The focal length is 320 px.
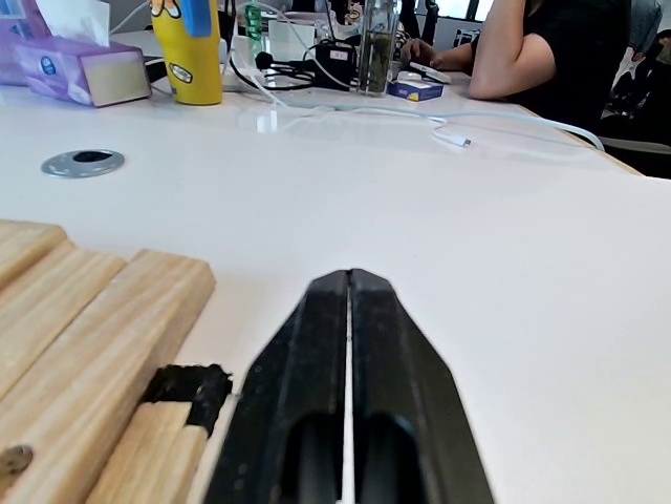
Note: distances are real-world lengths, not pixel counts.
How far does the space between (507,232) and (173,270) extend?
0.234m

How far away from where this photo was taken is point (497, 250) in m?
0.228

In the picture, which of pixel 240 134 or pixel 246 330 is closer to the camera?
pixel 246 330

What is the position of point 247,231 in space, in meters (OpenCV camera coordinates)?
(-0.064, -0.025, 0.219)

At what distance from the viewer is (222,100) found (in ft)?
1.621

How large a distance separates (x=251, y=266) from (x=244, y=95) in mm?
468

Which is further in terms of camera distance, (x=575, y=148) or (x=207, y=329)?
(x=575, y=148)

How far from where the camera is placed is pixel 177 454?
4.03 inches

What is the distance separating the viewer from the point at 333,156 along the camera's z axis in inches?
13.65

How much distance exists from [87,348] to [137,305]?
0.077ft

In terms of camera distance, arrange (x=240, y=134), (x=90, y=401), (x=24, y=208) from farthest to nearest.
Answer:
(x=240, y=134), (x=24, y=208), (x=90, y=401)

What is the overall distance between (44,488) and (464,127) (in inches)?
22.57

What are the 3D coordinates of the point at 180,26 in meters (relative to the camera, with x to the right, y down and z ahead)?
(-0.202, -0.302, 0.399)

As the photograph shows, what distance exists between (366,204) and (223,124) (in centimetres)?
24.9

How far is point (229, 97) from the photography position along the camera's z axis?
0.517m

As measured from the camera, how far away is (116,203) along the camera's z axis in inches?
9.06

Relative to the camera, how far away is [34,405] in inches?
3.83

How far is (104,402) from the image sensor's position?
0.101 meters

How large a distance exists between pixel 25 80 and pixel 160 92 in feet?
0.617

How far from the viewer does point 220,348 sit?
0.144 metres

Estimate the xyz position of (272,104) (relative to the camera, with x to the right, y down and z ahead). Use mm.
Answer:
(-109, -258, 504)

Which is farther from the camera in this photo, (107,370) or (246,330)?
(246,330)

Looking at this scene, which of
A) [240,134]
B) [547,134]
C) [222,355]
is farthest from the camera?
[547,134]
